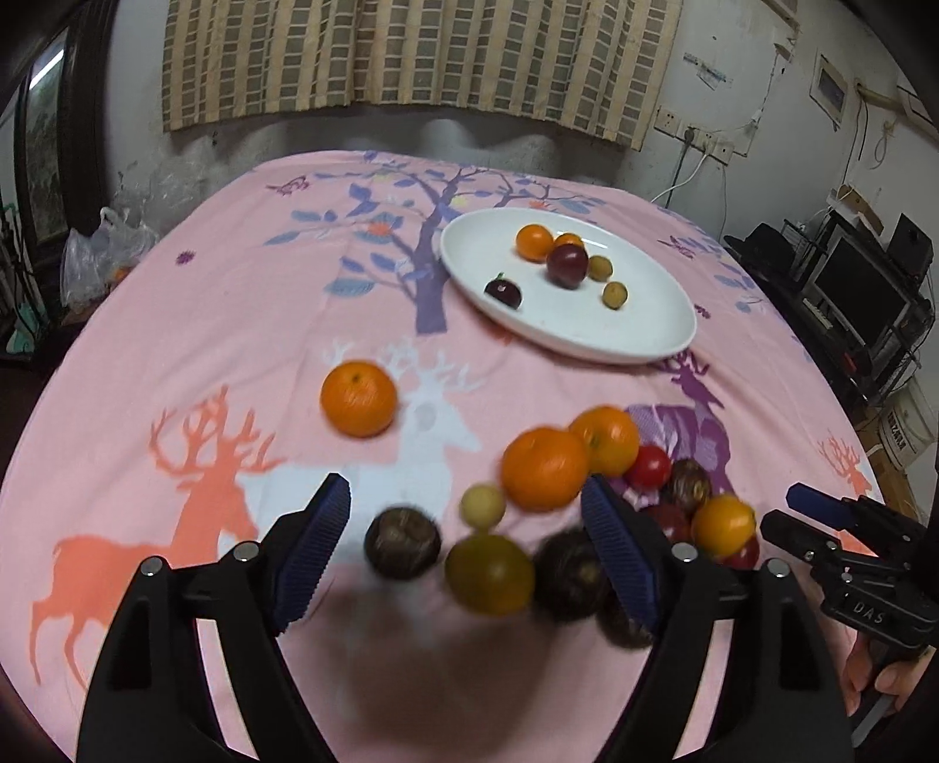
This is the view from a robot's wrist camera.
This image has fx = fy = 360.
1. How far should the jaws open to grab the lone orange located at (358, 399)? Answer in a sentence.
Measured across, the lone orange located at (358, 399) comes to 4.4 cm.
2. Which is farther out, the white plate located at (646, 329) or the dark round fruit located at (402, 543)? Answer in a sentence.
Comparing how far the white plate located at (646, 329) and the dark round fruit located at (402, 543) are from the camera, the farther is the white plate.
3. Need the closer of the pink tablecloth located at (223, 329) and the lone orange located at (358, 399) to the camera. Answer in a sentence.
Of the pink tablecloth located at (223, 329) and the lone orange located at (358, 399), the shallower in depth is the lone orange.
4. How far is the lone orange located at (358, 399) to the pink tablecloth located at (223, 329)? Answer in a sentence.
Going straight from the lone orange located at (358, 399) to the pink tablecloth located at (223, 329) covers 14.4 cm.
